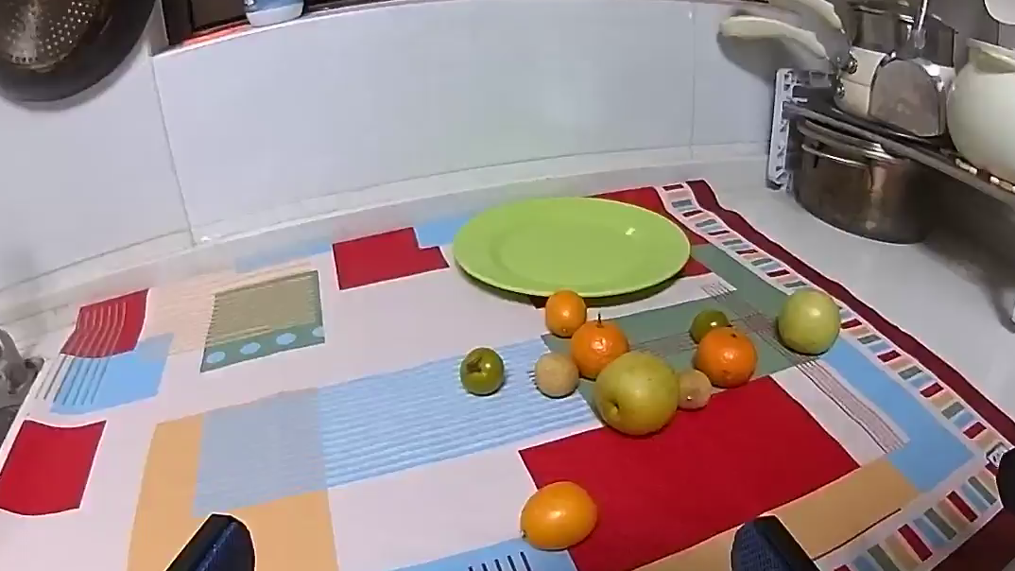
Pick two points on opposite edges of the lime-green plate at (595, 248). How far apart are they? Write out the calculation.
Actual size ≈ 21.8 cm
Edge pixels: (454, 248), (688, 248)
Apparent size = 688 - 454 = 234 px
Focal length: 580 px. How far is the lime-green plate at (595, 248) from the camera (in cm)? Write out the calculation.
Depth = focal length · actual size / apparent size = 580 · 21.8 / 234 = 54.0 cm
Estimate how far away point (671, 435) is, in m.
0.336
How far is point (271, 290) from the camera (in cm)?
52.8
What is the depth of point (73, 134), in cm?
43.9
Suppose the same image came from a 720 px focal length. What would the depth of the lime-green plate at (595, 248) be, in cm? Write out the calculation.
Depth = focal length · actual size / apparent size = 720 · 21.8 / 234 = 67.1 cm
